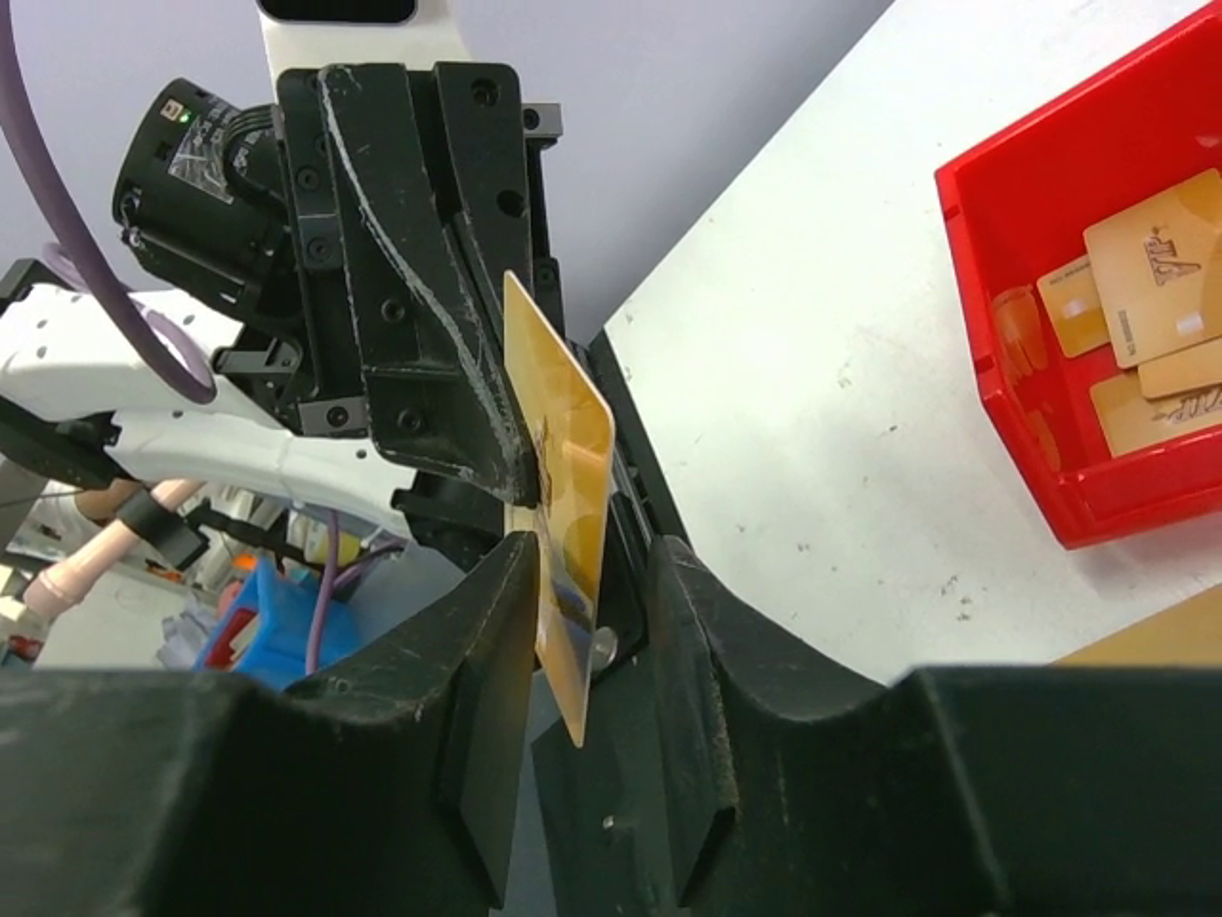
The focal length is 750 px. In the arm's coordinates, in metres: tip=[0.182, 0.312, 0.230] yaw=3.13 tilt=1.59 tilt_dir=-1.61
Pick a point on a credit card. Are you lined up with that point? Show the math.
Credit card: pixel (564, 503)
Where the gripper would land if lowered vertically: (592, 550)
Error right in the image ≈ 0.006 m, after correcting for the viewing angle (in raw pixels, the point is left of the landing spot)
Error up in the image ≈ 0.002 m
Image right, in the arm's axes = (cos(yaw), sin(yaw)) = (cos(3.13), sin(3.13)) = (-1.000, 0.012)
Image up, in the arm's axes = (-sin(yaw), cos(yaw)) = (-0.012, -1.000)
Move = error right × image right + error up × image up = 0.006 × (-1.000, 0.012) + 0.002 × (-0.012, -1.000) = (-0.006, -0.002) m
Goal = tip + move = (0.182, 0.312) + (-0.006, -0.002) = (0.176, 0.310) m
Distance to move = √((-0.006)² + (-0.002)²) = 0.006 m
Lined up (within 0.02 m)? 0.006 < 0.02, so yes
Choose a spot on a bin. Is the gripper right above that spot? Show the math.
Bin: pixel (1127, 507)
Where the gripper would land if lowered vertically: (592, 550)
Error right in the image ≈ 0.065 m
Error up in the image ≈ 0.079 m
Image right, in the arm's axes = (cos(yaw), sin(yaw)) = (cos(3.13), sin(3.13)) = (-1.000, 0.012)
Image up, in the arm's axes = (-sin(yaw), cos(yaw)) = (-0.012, -1.000)
Move = error right × image right + error up × image up = 0.065 × (-1.000, 0.012) + 0.079 × (-0.012, -1.000) = (-0.066, -0.078) m
Goal = tip + move = (0.182, 0.312) + (-0.066, -0.078) = (0.116, 0.234) m
Distance to move = √((-0.066)² + (-0.078)²) = 0.102 m
Lined up (within 0.02 m)? 0.102 ≥ 0.02, so no
